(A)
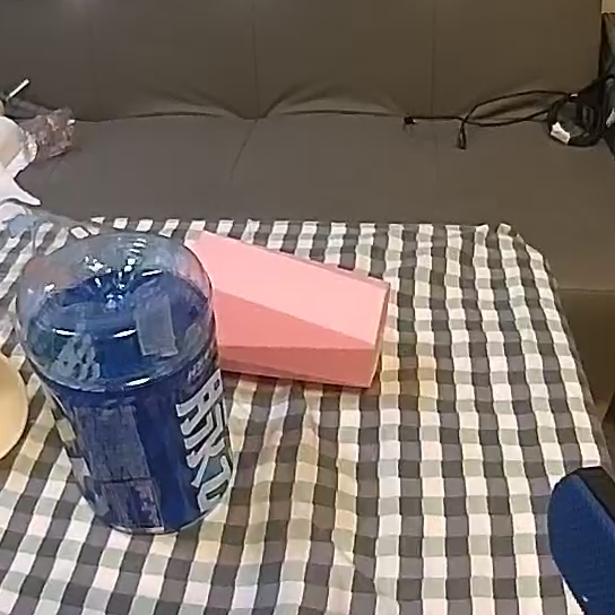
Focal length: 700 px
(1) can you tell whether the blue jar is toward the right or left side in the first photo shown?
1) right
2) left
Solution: 2
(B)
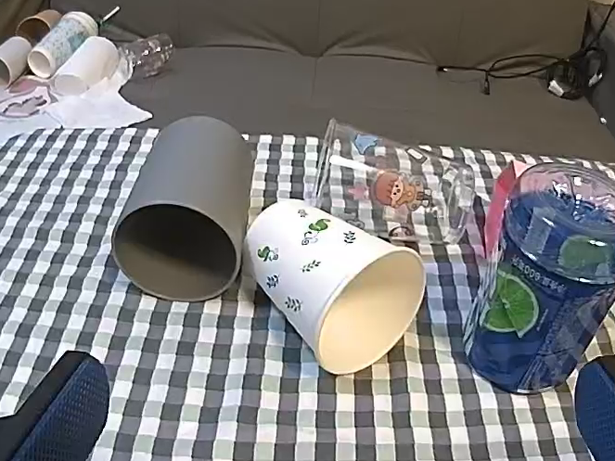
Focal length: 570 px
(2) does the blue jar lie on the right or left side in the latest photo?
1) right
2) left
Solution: 1
